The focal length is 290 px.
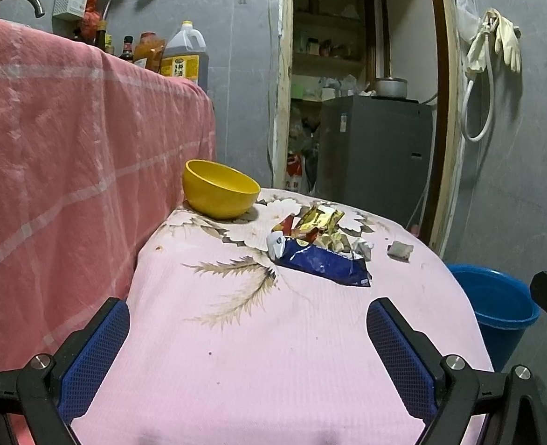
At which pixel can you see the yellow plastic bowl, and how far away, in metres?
[220, 195], 0.437 metres

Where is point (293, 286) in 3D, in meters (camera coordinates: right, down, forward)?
(0.023, 0.071, 0.312)

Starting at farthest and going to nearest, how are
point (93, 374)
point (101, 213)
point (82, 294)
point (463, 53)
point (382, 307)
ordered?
point (463, 53) → point (101, 213) → point (82, 294) → point (382, 307) → point (93, 374)

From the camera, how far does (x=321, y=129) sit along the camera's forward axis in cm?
169.1

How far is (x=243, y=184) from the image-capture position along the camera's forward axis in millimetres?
547

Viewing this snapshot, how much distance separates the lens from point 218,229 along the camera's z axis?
42.5 cm

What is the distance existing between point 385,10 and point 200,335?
2.428 metres

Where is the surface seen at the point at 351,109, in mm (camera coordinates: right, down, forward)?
(377, -523, 1242)

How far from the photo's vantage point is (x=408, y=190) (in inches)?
54.85

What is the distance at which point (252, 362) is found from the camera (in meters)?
0.206

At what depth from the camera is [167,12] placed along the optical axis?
0.745 metres

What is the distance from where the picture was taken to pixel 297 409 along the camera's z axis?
168mm

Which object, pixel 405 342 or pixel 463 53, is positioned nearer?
pixel 405 342

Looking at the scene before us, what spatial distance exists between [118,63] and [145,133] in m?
0.111

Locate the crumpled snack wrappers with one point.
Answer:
(318, 245)

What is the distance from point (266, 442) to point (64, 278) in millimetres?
202

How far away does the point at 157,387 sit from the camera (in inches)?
6.58

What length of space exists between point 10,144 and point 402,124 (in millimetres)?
1497

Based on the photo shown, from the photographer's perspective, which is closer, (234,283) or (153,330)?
(153,330)

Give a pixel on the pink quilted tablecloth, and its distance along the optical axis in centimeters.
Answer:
(244, 371), 19.5 centimeters
